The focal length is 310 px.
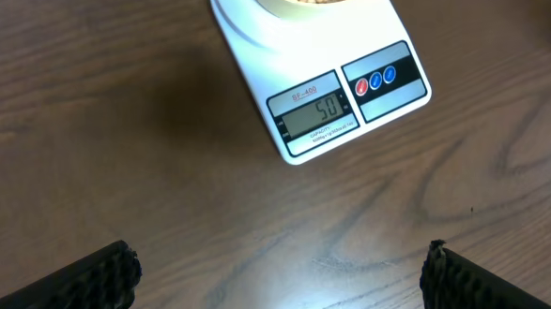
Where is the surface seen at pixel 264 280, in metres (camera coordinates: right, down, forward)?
(-0.009, 0.107, 0.258)

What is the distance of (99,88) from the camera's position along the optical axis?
0.273 m

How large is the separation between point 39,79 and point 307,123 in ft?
0.778

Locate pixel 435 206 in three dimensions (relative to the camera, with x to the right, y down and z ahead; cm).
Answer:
(14.8, 4.8, 27.6)

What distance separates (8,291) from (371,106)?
0.334 metres

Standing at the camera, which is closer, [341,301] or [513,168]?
[341,301]

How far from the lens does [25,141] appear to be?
0.263 meters

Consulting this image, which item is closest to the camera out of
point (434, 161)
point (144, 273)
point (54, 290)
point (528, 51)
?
point (54, 290)

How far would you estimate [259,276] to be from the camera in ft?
0.848

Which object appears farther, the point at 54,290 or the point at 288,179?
the point at 288,179

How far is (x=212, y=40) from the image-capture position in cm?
28.5

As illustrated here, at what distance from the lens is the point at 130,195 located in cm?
26.2

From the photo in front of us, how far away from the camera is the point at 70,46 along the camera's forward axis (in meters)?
0.277

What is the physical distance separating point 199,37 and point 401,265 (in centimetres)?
27.7

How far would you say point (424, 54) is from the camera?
29.6cm

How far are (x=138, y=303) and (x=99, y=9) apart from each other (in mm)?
263

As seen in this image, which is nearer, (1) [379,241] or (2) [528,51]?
(1) [379,241]

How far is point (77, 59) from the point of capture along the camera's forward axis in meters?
0.275

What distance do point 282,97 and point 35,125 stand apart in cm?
21.3

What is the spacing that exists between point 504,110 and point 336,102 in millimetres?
176

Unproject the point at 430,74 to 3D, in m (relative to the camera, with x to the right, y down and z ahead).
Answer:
(0.152, -0.079, 0.293)

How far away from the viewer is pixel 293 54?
0.856 feet

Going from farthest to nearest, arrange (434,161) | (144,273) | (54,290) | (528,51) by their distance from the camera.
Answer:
1. (528,51)
2. (434,161)
3. (144,273)
4. (54,290)
